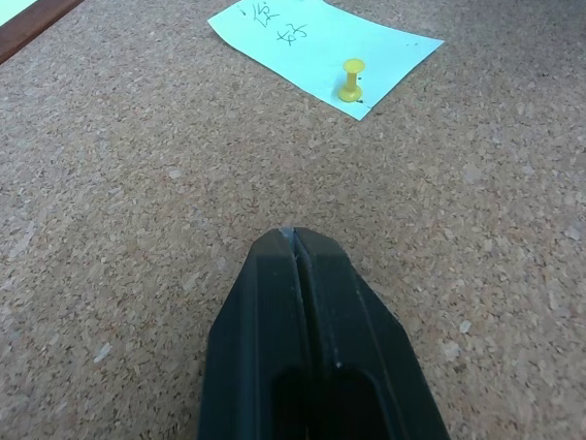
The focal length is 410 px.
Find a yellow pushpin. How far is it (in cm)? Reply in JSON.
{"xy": [351, 92], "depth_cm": 13.5}
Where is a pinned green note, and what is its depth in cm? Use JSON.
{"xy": [287, 28], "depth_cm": 16.2}
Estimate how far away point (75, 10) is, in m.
0.182
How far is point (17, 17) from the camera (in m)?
0.178
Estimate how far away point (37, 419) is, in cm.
8.4
